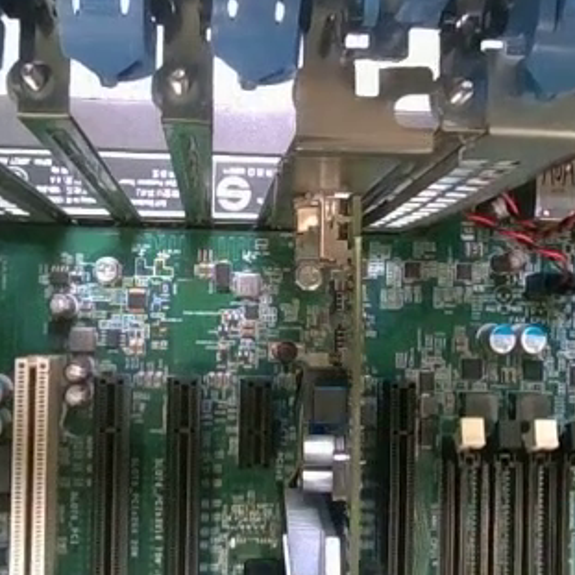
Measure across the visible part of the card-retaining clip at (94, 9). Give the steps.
Actual size: about 1.1 cm
Opposite edges: (58, 12), (145, 7)
Size in pixels = sqrt((145 - 58)^2 + (12 - 7)^2) = 87 px
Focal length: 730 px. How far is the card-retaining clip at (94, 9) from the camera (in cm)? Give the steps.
Depth = focal length * actual size / size in pixels = 730 * 1.1 / 87 = 9.2 cm
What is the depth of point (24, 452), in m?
0.20
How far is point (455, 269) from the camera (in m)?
0.22
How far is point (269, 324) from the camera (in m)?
0.21
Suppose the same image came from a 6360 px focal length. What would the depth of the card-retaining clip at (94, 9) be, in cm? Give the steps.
Depth = focal length * actual size / size in pixels = 6360 * 1.1 / 87 = 80.4 cm
